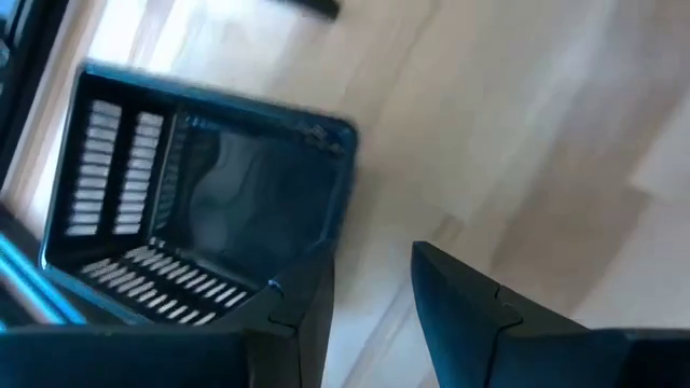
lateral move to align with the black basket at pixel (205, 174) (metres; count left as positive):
0.097
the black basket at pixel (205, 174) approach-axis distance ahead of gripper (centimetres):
10.8
